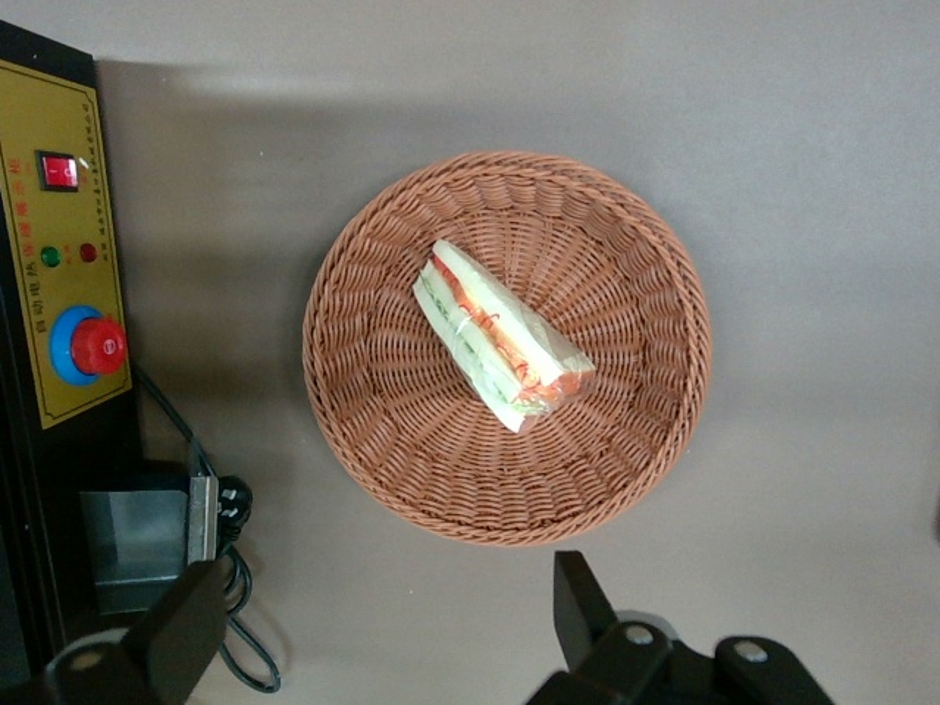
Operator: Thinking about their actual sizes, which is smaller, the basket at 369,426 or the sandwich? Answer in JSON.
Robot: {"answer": "sandwich"}
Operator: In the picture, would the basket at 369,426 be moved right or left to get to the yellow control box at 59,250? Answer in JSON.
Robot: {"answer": "left"}
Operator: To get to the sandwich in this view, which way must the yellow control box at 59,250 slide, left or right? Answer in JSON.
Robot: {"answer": "right"}
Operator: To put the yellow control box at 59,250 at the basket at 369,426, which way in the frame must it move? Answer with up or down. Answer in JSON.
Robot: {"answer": "down"}
